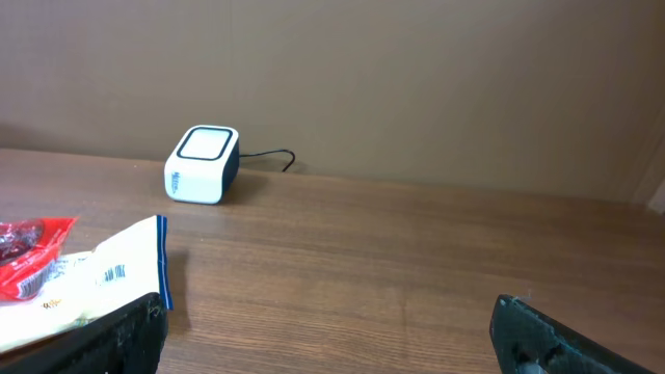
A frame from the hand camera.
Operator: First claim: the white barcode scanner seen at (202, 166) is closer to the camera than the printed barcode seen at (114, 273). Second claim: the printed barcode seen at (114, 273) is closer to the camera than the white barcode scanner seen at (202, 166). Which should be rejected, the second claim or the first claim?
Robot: The first claim
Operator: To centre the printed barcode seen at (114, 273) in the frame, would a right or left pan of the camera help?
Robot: Left
